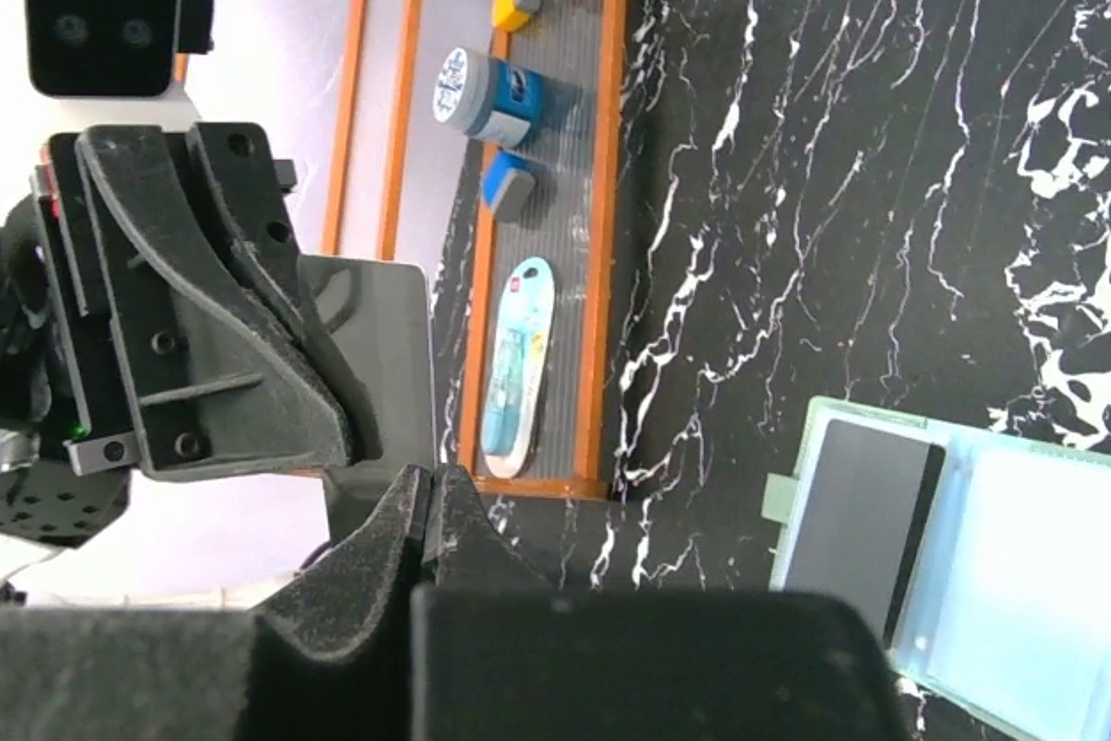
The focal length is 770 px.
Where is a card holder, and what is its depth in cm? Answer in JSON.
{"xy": [1104, 594], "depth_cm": 24.8}
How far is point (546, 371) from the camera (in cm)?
55.0
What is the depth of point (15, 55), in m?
0.221
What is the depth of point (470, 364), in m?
0.648
